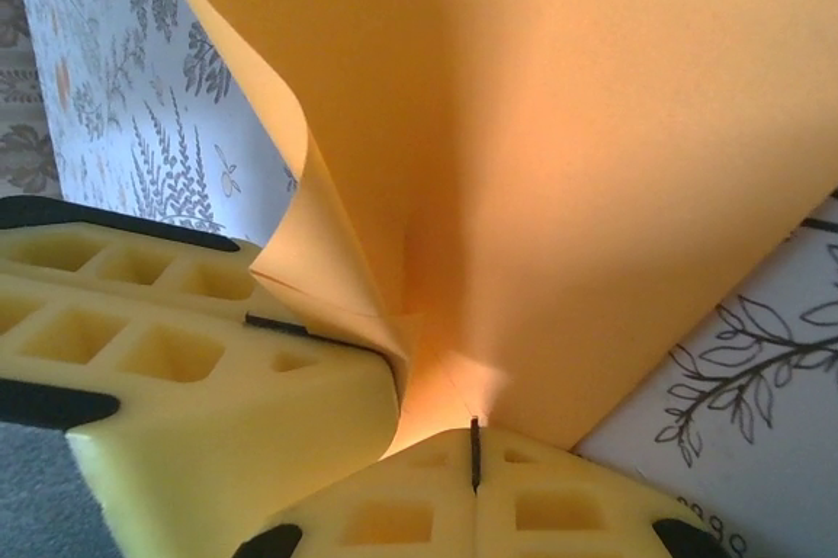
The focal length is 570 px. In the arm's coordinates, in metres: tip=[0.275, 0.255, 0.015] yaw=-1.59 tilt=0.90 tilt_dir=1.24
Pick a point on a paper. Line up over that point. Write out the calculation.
Paper: at (556, 111)
Where the gripper would land: (476, 456)
Gap right in the picture ≈ 0.017 m
Gap up in the picture ≈ 0.055 m
Picture right, in the arm's axes = (cos(yaw), sin(yaw)) = (cos(-1.59), sin(-1.59)) = (-0.019, -1.000)
Picture up, in the arm's axes = (-sin(yaw), cos(yaw)) = (1.000, -0.019)
Move = gap right * picture right + gap up * picture up = 0.017 * (-0.019, -1.000) + 0.055 * (1.000, -0.019) = (0.055, -0.018) m
Goal = tip + move = (0.275, 0.255) + (0.055, -0.018) = (0.330, 0.237) m
Distance to move = sqrt(0.055^2 + (-0.018)^2) = 0.058 m
Already lined up (within 0.02 m)? 0.058 >= 0.02, so no
